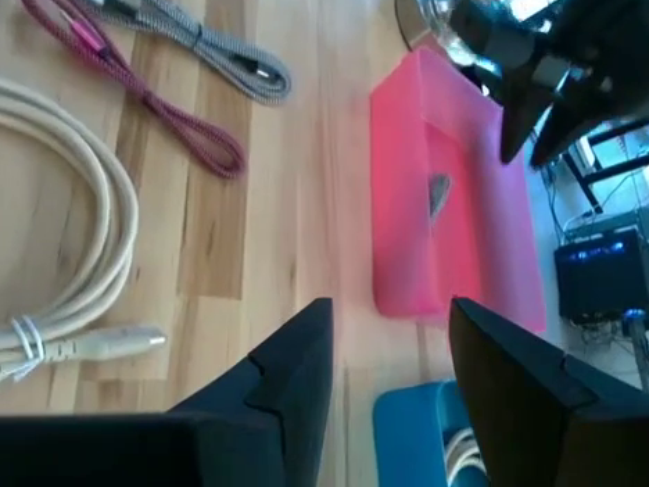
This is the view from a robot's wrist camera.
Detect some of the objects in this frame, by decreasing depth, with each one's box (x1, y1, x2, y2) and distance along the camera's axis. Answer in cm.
- black box: [555, 230, 649, 323], 264.7 cm
- pink plastic bin: [370, 49, 545, 333], 51.3 cm
- blue plastic bin: [373, 382, 488, 487], 31.1 cm

